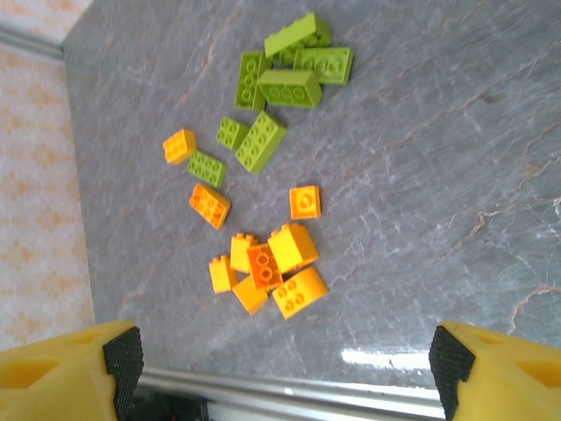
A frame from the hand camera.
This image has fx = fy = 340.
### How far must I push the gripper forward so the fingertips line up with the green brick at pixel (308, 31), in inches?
approx. 12.0 inches

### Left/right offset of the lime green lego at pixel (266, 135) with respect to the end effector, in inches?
left: 0.8 inches

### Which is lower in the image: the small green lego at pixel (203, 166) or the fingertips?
the fingertips

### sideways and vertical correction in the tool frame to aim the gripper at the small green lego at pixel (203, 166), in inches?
left: 4.3 inches, then down: 3.1 inches

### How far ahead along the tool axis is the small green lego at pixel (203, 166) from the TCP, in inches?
approx. 14.6 inches

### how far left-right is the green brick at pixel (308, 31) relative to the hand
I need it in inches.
right: 0.9 inches

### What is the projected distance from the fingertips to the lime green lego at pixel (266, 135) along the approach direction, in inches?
approx. 12.2 inches

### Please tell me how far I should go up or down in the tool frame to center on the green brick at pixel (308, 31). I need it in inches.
up: 3.2 inches

